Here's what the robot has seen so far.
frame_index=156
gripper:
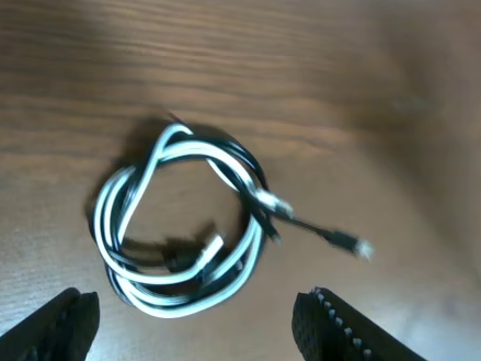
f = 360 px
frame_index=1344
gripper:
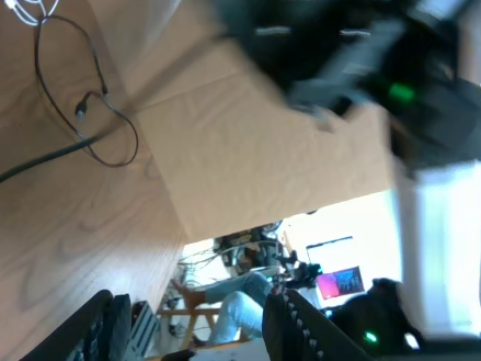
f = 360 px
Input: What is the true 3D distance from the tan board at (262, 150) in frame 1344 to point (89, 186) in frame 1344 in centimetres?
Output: 45.8
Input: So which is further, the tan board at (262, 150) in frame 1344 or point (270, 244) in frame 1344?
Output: point (270, 244) in frame 1344
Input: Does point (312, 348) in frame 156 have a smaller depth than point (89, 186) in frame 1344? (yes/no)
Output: Yes.
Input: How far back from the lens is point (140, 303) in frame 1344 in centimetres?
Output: 67.0
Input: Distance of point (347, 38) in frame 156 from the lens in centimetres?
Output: 37.1
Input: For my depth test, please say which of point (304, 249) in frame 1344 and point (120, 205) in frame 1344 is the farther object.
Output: point (304, 249) in frame 1344
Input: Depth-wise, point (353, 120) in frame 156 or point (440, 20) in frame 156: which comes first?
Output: point (353, 120) in frame 156
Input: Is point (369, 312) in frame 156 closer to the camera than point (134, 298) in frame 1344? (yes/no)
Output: Yes.
